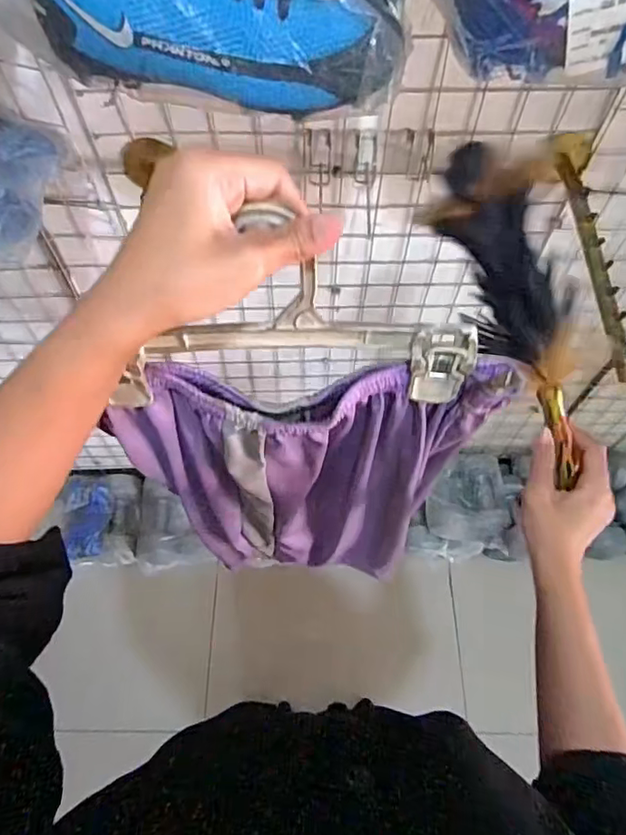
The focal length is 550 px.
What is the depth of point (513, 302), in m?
0.425
